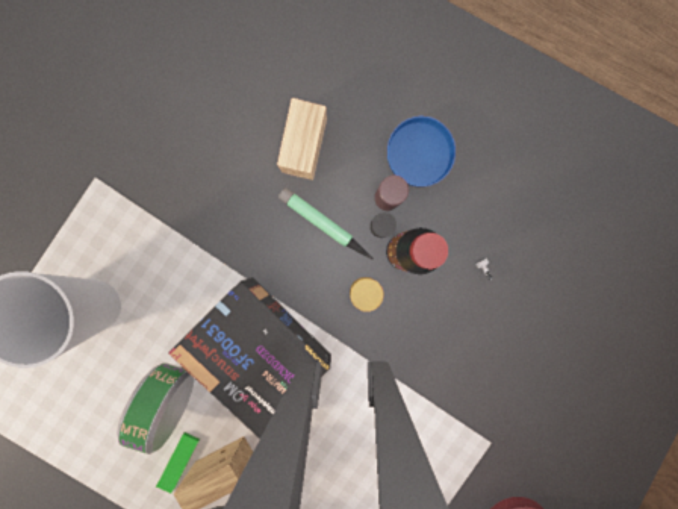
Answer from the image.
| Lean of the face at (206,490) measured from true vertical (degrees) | 90 deg |
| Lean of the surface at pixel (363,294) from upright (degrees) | 90 deg |
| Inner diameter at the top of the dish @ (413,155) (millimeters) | 75 mm |
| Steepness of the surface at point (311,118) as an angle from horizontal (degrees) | 0 deg |
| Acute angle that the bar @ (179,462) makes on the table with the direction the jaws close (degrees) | 61 deg |
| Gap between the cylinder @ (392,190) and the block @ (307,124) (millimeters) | 73 mm |
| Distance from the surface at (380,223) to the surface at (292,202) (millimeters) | 100 mm |
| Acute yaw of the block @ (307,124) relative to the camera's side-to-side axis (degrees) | 77 deg |
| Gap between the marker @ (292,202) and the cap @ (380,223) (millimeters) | 19 mm |
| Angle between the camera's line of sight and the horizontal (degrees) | 90 deg |
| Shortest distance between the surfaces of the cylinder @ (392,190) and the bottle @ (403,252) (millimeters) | 28 mm |
